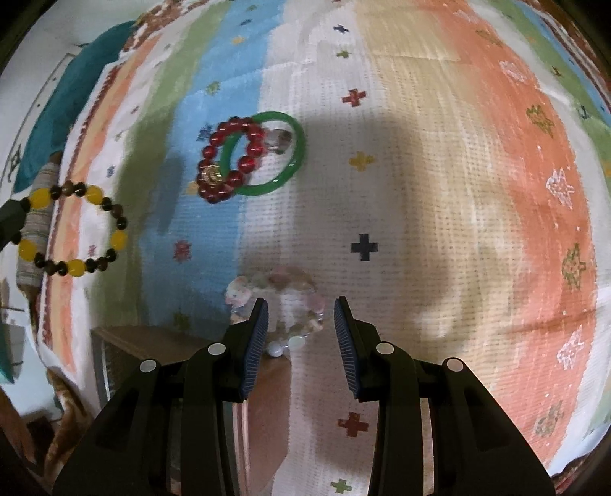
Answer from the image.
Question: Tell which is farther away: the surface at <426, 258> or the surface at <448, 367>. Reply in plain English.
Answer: For the surface at <426, 258> versus the surface at <448, 367>, the deeper object is the surface at <426, 258>.

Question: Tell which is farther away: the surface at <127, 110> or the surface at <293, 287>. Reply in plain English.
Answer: For the surface at <127, 110> versus the surface at <293, 287>, the deeper object is the surface at <127, 110>.

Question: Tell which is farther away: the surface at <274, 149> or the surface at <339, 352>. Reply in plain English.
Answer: For the surface at <274, 149> versus the surface at <339, 352>, the deeper object is the surface at <274, 149>.

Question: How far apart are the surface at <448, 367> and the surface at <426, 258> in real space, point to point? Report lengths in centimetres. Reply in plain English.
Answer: A straight line from the surface at <448, 367> to the surface at <426, 258> would be 7.6 centimetres long.

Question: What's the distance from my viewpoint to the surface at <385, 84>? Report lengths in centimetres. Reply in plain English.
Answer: In camera coordinates, the surface at <385, 84> has a depth of 14.6 centimetres.

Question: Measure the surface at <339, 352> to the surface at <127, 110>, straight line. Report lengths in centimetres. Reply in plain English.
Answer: The surface at <339, 352> and the surface at <127, 110> sit about 45.9 centimetres from each other.

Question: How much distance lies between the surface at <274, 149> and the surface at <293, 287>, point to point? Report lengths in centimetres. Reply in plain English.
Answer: The vector from the surface at <274, 149> to the surface at <293, 287> has a length of 10.2 centimetres.

